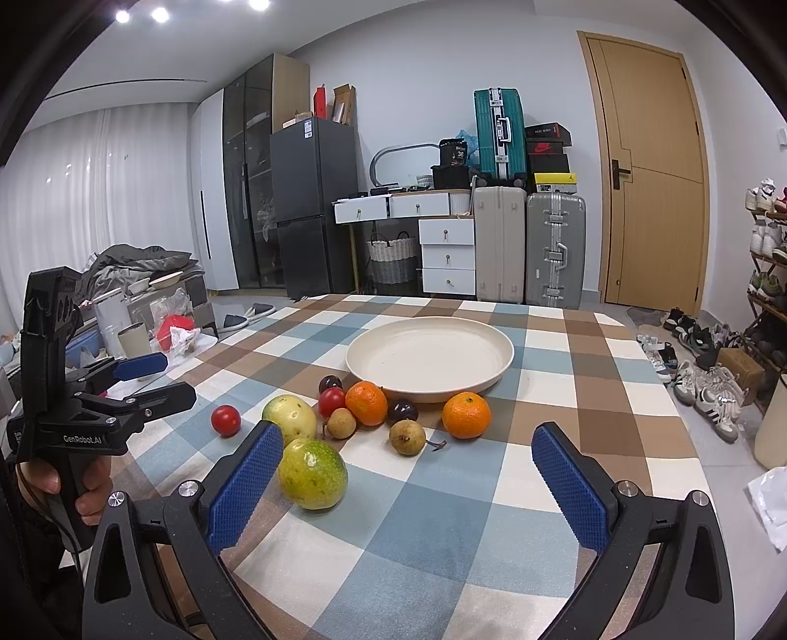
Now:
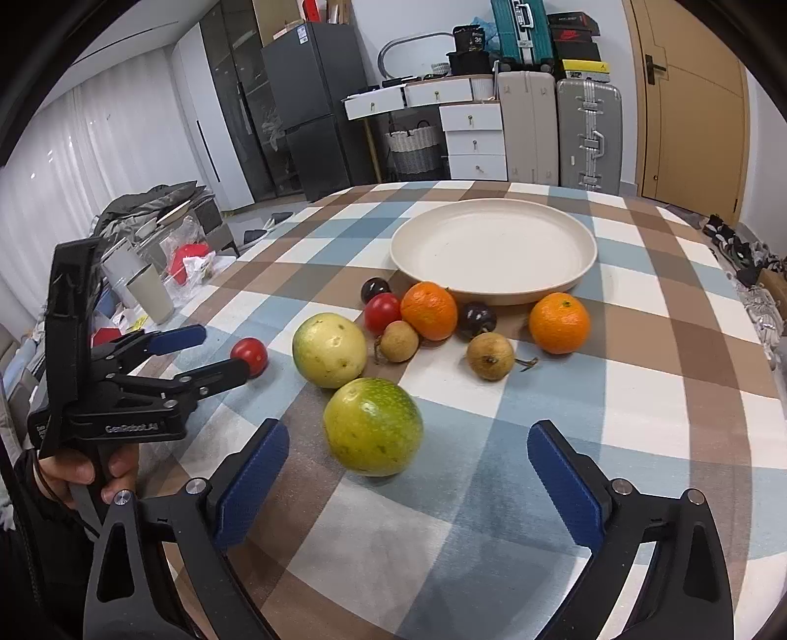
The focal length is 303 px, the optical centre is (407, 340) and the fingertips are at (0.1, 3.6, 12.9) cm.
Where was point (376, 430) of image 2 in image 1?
[311, 469]
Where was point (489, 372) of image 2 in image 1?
[404, 448]
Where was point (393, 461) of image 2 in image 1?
[321, 493]
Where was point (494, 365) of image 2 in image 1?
[407, 442]
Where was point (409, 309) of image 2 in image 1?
[350, 399]
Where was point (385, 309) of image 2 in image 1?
[334, 399]
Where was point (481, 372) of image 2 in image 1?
[399, 449]
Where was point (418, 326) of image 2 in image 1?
[356, 413]
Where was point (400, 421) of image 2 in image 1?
[328, 466]
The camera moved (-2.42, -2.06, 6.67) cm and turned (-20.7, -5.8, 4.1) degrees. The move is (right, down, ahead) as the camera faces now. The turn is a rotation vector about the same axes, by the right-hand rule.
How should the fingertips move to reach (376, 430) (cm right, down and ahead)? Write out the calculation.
Same point in image 1: (311, 469)
Lens distortion: too large to triangulate
Depth: about 12.6 cm
Right of the camera: about -1.3 cm
Down from the camera: about 3.9 cm
From the fingertips = (right, down, depth) - fingertips = (-1.3, 3.9, 12.6) - (0.1, 3.6, 12.9) = (-1.4, 0.3, -0.3) cm
Would the fingertips close on that exact spot? yes
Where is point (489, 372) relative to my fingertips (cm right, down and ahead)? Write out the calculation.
Same point in image 1: (404, 448)
Lens distortion: small
Without the rotation = (404, 448) rotated by (20.7, 5.8, -4.1) degrees = (438, 333)
Shift in x = 438 - 489 = -51 px
Pixels from centre = 438 - 407 = 31 px
Depth = (focal length * move right - pixels from centre * move ahead) / shift = (303 * (-2.42) - 31 * 6.67) / (-51) = (-733.26 - 206.77) / (-51) = -940.03 / (-51) = 18.4 cm
Right of the camera = (x - centre x) * depth / focal length = (489 - 407) * 18.4 / 303 = 5.0 cm
Down from the camera = (y - centre y) * depth / focal length = (372 - 340) * 18.4 / 303 = 1.9 cm
From the fingertips = (right, down, depth) - fingertips = (5.0, 1.9, 18.4) - (0.1, 3.6, 12.9) = (4.9, -1.7, 5.5) cm
Would the fingertips close on that exact spot? no
